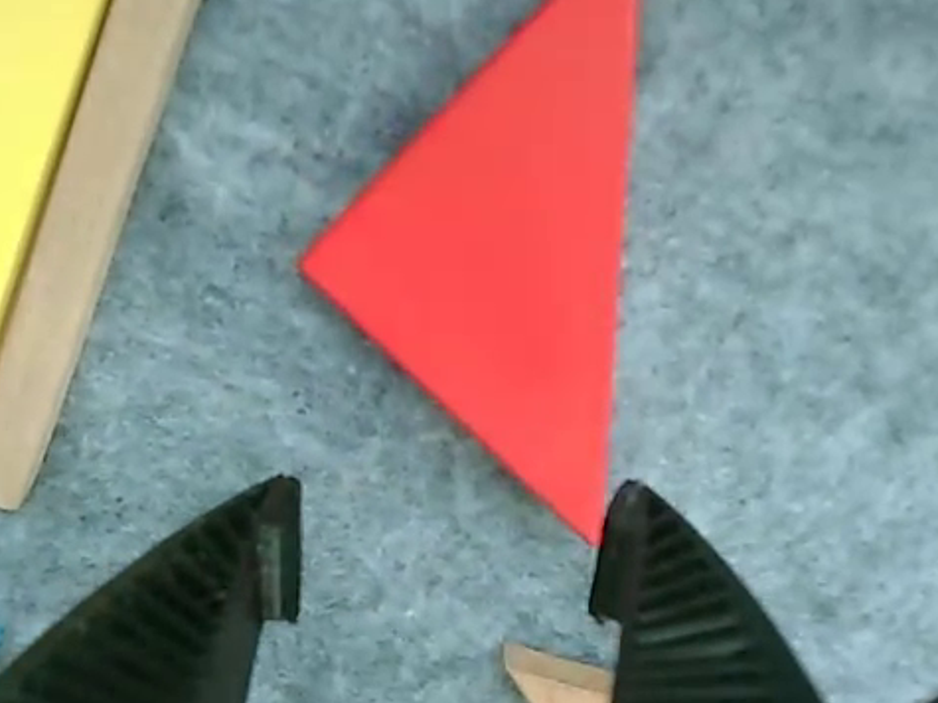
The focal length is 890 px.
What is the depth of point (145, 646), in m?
0.091
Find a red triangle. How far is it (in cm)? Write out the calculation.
Pixel: (474, 261)
Endpoints: (348, 208), (620, 228)
Apparent size = sqrt((620 - 348)^2 + (228 - 208)^2) = 273 px
Real size ≈ 4.0 cm
Distance = focal length * real size / apparent size = 890 * 4.0 / 273 = 13.0 cm
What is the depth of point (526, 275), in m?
0.134
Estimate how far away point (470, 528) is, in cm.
16.4
